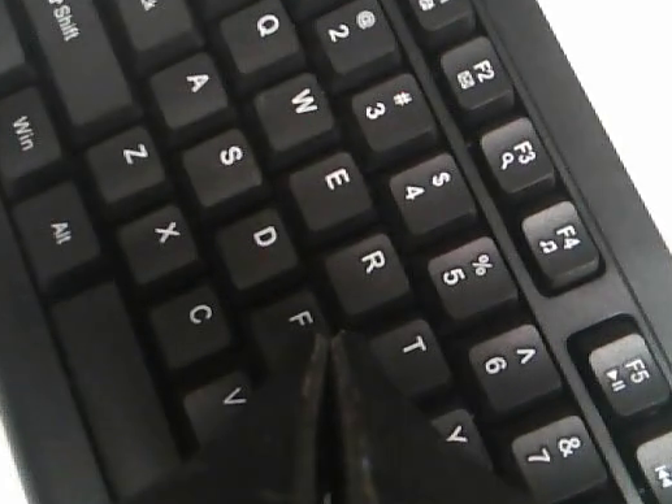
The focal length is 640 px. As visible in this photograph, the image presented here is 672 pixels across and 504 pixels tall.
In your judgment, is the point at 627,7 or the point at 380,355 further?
the point at 627,7

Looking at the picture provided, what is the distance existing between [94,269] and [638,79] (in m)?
0.134

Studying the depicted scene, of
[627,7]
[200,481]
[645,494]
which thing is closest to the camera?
[200,481]

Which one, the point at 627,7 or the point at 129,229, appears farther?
the point at 627,7

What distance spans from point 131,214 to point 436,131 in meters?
0.068

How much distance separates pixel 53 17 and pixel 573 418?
13.9 centimetres

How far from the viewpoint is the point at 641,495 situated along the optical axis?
126 mm

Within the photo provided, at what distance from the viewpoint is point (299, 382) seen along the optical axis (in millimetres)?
95

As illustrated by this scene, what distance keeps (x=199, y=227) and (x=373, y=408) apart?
6.7cm

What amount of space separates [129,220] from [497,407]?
0.281ft

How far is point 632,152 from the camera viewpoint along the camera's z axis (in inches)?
6.07

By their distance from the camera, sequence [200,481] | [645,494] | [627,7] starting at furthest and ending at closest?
[627,7] > [645,494] > [200,481]

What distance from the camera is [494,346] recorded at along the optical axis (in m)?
0.129

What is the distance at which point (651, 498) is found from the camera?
0.125 metres

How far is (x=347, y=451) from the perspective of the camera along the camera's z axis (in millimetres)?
76

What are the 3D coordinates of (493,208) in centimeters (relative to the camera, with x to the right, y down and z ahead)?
(3.3, -0.9, 13.4)

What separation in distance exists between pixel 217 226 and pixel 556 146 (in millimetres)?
73

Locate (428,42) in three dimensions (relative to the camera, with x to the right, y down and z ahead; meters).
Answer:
(0.020, -0.045, 0.136)

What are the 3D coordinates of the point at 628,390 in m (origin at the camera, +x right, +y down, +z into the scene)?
(0.056, 0.027, 0.127)

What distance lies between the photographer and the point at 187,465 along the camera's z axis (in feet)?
0.238

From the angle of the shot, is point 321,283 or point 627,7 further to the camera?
point 627,7

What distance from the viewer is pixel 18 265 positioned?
0.462 feet

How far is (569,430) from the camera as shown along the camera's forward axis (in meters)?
0.126
